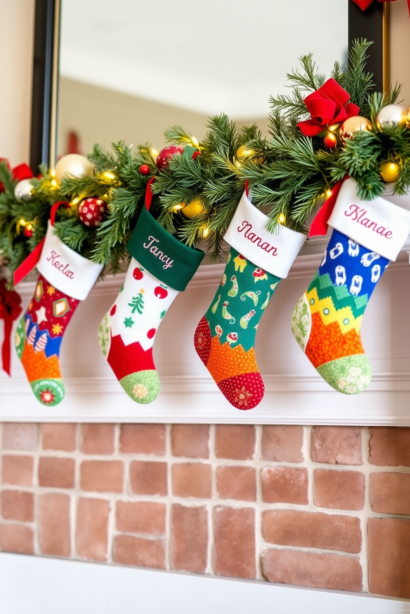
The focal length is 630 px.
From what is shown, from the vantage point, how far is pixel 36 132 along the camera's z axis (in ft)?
5.83

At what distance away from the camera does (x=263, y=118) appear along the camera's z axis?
1477mm

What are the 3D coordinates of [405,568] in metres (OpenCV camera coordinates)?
(0.39, 0.51, 1.24)

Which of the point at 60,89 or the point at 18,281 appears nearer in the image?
the point at 18,281

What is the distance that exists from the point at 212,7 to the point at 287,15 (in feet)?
0.68

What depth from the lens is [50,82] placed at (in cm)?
178

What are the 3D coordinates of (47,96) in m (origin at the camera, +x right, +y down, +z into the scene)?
(-0.44, -0.59, 1.78)

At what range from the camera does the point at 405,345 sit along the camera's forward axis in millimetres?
1261

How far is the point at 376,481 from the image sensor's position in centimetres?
128

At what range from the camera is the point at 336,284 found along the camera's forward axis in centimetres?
111

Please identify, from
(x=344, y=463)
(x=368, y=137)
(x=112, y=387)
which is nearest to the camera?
(x=368, y=137)

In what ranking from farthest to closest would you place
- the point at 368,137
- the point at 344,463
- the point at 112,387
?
the point at 112,387, the point at 344,463, the point at 368,137

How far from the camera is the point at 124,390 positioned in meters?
1.42

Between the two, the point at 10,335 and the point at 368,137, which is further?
the point at 10,335

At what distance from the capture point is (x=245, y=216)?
1.20 metres

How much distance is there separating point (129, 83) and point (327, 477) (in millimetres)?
1125

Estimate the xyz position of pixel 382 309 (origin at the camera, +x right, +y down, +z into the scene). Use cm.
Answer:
(36, 1, 129)

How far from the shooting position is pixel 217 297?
126 cm

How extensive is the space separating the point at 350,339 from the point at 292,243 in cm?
21

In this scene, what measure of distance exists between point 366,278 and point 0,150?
1.27 m

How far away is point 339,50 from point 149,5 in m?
0.57

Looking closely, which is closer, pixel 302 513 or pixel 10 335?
pixel 302 513

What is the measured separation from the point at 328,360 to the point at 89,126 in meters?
1.01
